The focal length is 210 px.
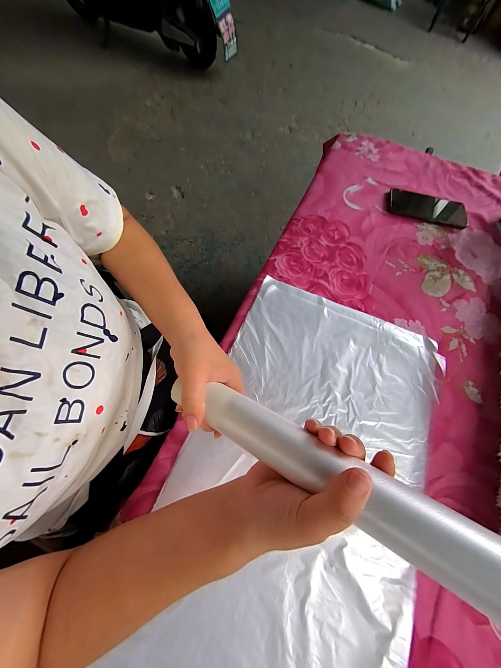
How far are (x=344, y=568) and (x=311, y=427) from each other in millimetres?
213

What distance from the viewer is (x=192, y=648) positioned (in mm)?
217

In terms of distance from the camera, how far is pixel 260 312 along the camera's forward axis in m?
0.363

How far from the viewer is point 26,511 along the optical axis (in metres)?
0.160

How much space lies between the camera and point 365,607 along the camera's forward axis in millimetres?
232

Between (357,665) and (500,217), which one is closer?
(357,665)

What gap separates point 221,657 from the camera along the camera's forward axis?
21.6 centimetres

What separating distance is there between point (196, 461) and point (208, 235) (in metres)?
1.153

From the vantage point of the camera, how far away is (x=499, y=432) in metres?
0.306

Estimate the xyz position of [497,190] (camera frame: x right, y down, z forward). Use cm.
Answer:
(56.5, -32.8, 48.6)

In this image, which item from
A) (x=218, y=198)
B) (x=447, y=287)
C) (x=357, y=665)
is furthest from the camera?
(x=218, y=198)

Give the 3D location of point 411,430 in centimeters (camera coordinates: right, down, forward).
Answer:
(22.6, 13.6, 29.9)

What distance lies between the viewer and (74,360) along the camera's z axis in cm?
18.2

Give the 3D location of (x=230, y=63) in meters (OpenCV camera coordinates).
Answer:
(-0.118, -1.617, 1.268)

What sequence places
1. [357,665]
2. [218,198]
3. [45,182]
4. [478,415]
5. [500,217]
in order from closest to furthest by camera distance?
[45,182], [357,665], [478,415], [500,217], [218,198]

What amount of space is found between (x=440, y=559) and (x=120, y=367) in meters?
0.282

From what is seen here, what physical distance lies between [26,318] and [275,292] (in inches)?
12.09

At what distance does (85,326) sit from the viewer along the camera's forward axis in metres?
0.185

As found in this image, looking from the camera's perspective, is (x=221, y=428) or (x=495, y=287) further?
(x=495, y=287)

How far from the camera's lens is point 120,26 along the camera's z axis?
3.753ft

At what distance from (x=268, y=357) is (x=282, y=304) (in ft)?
0.320

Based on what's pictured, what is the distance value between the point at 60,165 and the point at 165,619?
0.460m

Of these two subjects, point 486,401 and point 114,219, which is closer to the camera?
point 114,219
